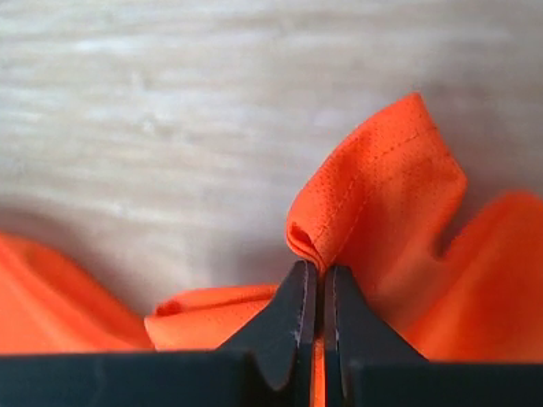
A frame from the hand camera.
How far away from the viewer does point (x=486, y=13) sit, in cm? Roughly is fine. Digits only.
13
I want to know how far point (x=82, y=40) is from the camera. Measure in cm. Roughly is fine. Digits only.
21
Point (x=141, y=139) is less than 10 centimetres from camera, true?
No
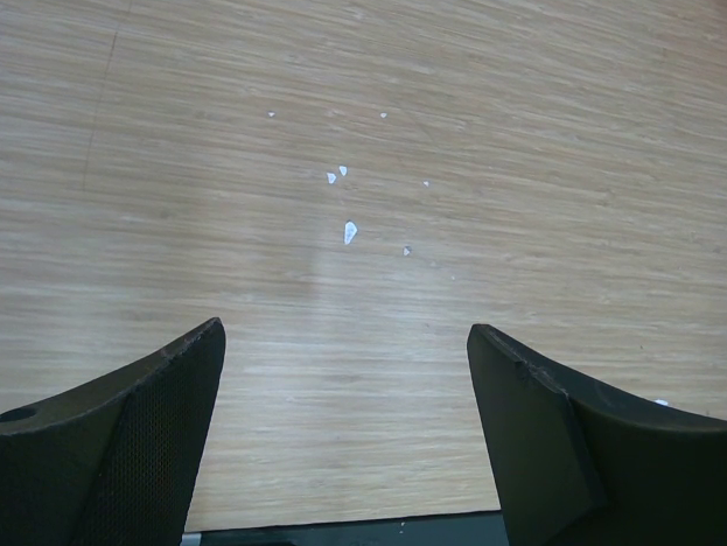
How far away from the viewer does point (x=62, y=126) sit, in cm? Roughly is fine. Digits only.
28
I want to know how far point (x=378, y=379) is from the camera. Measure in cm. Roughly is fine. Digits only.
35
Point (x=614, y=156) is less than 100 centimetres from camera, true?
Yes
